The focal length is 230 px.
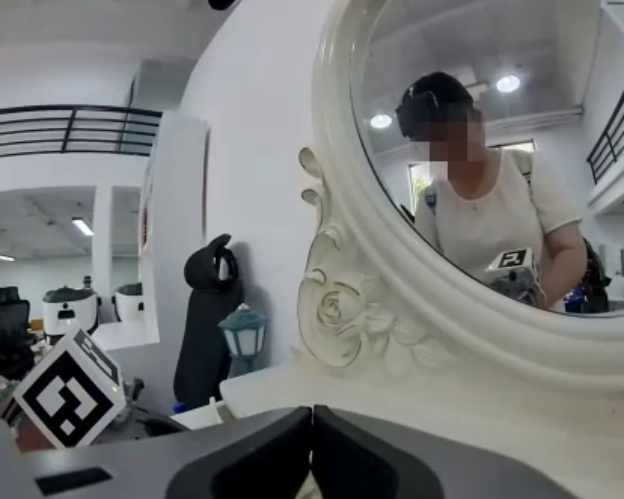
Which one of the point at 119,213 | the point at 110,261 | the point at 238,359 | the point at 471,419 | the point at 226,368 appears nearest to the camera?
the point at 471,419

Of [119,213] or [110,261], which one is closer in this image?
[110,261]

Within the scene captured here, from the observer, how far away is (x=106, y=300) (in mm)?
2054

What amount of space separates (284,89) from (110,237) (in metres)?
2.873

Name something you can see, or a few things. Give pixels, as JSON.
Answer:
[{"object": "oval mirror", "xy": [544, 127]}]

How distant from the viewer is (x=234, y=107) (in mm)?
918

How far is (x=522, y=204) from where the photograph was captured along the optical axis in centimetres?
16.3

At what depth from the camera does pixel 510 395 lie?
12.7 centimetres

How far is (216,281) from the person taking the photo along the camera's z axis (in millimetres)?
586

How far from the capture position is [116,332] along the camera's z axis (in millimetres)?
1055

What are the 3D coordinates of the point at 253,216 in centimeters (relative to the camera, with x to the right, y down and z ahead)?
(-17.2, -10.1, 67.9)

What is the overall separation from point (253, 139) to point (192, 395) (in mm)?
842

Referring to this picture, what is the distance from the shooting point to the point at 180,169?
3.450 ft

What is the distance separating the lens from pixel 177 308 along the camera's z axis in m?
0.925

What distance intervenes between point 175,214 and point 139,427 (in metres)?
1.043

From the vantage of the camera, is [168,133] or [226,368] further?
[168,133]

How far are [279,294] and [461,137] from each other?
471 mm

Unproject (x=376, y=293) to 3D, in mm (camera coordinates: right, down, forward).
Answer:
(71, 47, 242)
